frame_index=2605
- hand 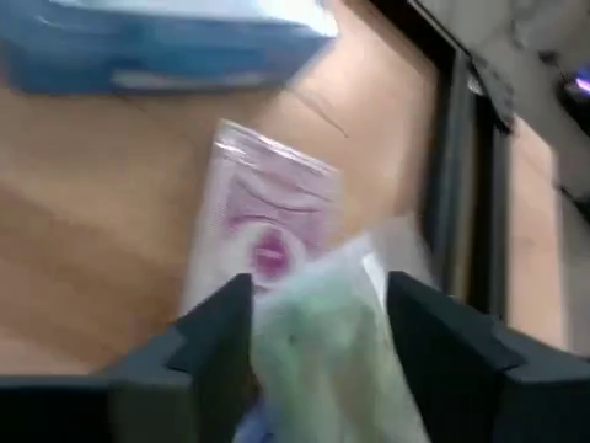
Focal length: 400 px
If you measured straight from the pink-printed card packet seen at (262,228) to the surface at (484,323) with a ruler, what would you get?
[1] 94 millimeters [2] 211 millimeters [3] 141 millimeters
[3] 141 millimeters
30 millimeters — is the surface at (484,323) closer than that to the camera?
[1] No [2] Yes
[1] No
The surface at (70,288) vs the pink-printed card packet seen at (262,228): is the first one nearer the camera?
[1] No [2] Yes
[2] Yes
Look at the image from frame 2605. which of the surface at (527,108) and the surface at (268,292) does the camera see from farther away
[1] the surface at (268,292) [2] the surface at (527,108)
[2] the surface at (527,108)
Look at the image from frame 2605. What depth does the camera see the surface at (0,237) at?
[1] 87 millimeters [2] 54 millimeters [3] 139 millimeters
[3] 139 millimeters
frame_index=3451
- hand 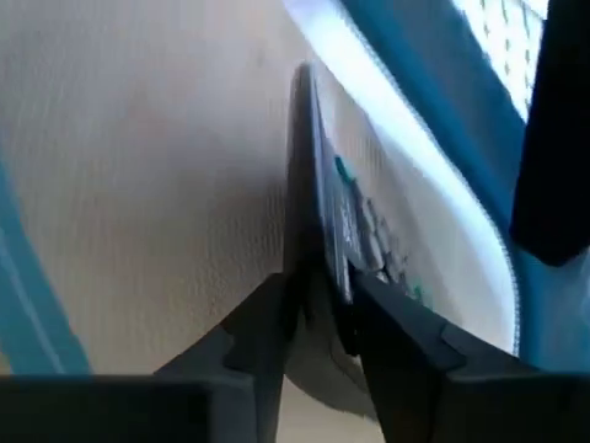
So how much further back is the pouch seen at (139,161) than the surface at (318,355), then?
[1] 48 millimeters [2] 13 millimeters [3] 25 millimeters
[1] 48 millimeters
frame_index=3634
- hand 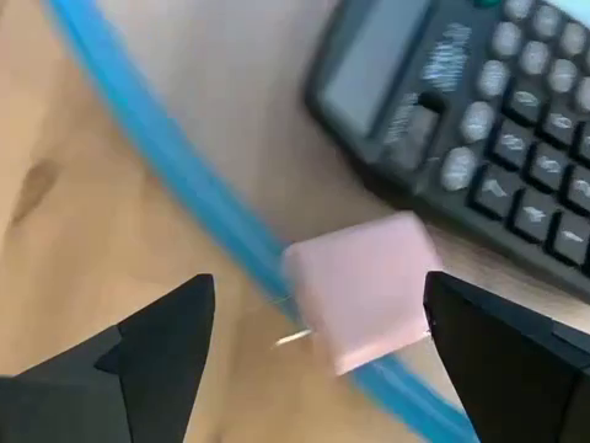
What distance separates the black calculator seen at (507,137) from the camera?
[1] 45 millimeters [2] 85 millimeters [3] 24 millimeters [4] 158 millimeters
[4] 158 millimeters
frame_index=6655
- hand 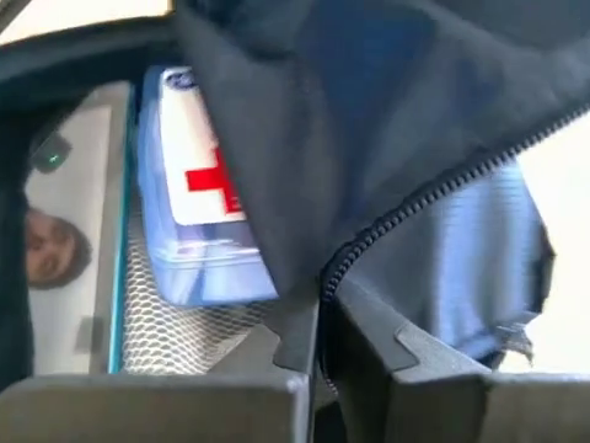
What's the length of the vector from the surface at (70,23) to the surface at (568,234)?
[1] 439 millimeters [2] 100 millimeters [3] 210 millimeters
[1] 439 millimeters
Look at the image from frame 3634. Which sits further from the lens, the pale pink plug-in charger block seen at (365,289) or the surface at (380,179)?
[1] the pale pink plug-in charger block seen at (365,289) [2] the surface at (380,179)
[2] the surface at (380,179)
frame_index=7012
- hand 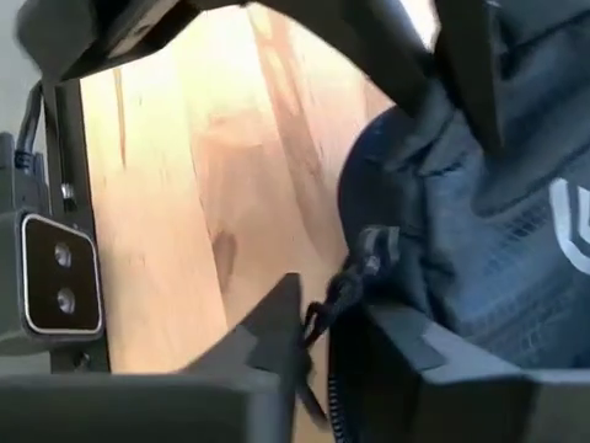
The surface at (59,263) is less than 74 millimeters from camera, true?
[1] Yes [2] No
[2] No
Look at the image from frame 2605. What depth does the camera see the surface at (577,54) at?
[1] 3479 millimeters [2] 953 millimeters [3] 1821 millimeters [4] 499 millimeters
[1] 3479 millimeters
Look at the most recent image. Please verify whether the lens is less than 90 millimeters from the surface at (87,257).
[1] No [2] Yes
[1] No
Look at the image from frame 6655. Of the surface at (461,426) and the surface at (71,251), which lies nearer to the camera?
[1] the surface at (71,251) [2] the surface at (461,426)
[2] the surface at (461,426)
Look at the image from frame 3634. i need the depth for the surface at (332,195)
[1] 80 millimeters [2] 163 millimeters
[2] 163 millimeters
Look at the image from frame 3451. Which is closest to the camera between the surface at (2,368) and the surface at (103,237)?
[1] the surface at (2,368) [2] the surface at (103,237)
[1] the surface at (2,368)
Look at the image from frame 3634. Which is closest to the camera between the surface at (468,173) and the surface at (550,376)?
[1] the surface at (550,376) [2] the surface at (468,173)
[1] the surface at (550,376)
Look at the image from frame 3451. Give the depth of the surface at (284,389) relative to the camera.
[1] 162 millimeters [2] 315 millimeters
[1] 162 millimeters
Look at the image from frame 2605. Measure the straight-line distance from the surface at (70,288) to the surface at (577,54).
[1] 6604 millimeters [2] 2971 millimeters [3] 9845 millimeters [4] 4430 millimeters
[4] 4430 millimeters
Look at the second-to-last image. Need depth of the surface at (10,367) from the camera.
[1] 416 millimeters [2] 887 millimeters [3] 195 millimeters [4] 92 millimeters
[3] 195 millimeters
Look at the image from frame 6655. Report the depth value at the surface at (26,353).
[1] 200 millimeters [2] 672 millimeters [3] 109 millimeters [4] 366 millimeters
[1] 200 millimeters
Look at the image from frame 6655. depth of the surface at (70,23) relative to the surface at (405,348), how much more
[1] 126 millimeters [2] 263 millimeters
[2] 263 millimeters
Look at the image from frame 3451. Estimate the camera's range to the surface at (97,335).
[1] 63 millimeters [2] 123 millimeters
[2] 123 millimeters
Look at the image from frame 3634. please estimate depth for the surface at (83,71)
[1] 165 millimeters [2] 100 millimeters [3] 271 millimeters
[1] 165 millimeters
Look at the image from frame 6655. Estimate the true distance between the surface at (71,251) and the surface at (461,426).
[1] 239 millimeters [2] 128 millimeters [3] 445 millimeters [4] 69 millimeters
[1] 239 millimeters
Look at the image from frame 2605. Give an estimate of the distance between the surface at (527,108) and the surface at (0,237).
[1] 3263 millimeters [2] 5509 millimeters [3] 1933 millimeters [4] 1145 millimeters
[1] 3263 millimeters
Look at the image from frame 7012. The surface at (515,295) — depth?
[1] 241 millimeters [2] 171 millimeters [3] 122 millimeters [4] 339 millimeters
[3] 122 millimeters
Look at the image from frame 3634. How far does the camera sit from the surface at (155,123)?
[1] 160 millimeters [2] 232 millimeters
[1] 160 millimeters
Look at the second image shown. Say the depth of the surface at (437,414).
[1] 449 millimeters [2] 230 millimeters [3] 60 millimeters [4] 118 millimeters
[3] 60 millimeters
